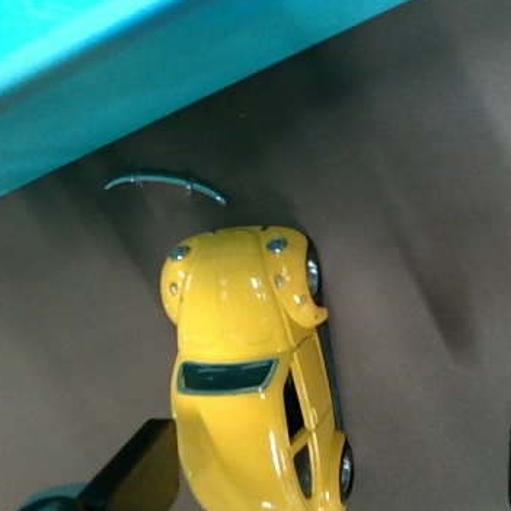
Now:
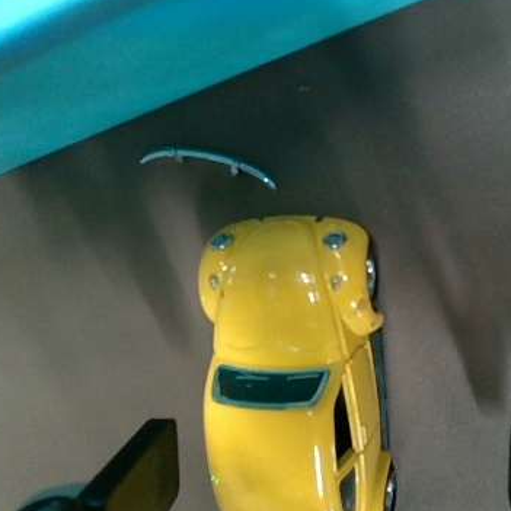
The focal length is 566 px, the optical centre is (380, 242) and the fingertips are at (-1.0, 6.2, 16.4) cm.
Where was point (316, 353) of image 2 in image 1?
[266, 344]
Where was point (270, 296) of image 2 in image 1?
[222, 298]
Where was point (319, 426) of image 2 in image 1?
[271, 408]
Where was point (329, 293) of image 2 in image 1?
[274, 292]
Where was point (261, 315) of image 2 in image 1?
[216, 315]
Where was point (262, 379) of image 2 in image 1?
[221, 370]
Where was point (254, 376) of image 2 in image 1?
[213, 368]
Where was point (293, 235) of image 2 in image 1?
[241, 243]
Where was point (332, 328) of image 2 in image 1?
[278, 322]
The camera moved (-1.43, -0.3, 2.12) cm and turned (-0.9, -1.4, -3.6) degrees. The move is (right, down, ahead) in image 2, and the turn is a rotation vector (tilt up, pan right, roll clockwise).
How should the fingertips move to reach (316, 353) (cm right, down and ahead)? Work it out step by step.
In image 1: (266, 344)
Lens distortion: small
With the camera's turn undone = (266, 344) rotated by (0.9, 1.4, 3.6) degrees = (275, 328)
Shift in x = 275 − 316 = -41 px
Pixels from centre = 275 − 380 = -105 px
Depth = (focal length × move right − pixels from centre × move ahead) ÷ shift = (566 × (-1.43) − (-105) × 2.12) ÷ (-41) = (-809.38 − (-222.6)) ÷ (-41) = -586.78 ÷ (-41) = 14.3 cm
Right of the camera = (x − centre x) × depth ÷ focal length = (316 − 380) × 14.3 ÷ 566 = -1.6 cm
Down from the camera = (y − centre y) × depth ÷ focal length = (353 − 242) × 14.3 ÷ 566 = 2.8 cm
Offset = (right, down, depth) − fingertips = (-1.6, 2.8, 14.3) − (-1.0, 6.2, 16.4) = (-0.6, -3.4, -2.1) cm
Would the fingertips close on that exact spot? no
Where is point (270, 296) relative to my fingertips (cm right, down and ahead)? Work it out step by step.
In image 1: (222, 298)
Lens distortion: small
With the camera's turn undone = (222, 298) rotated by (0.9, 1.4, 3.6) degrees = (234, 279)
Shift in x = 234 − 270 = -36 px
Pixels from centre = 234 − 380 = -146 px
Depth = (focal length × move right − pixels from centre × move ahead) ÷ shift = (566 × (-1.43) − (-146) × 2.12) ÷ (-36) = (-809.38 − (-309.52)) ÷ (-36) = -499.86 ÷ (-36) = 13.9 cm
Right of the camera = (x − centre x) × depth ÷ focal length = (270 − 380) × 13.9 ÷ 566 = -2.7 cm
Down from the camera = (y − centre y) × depth ÷ focal length = (296 − 242) × 13.9 ÷ 566 = 1.3 cm
Offset = (right, down, depth) − fingertips = (-2.7, 1.3, 13.9) − (-1.0, 6.2, 16.4) = (-1.7, -4.9, -2.5) cm
Would the fingertips close on that exact spot? no
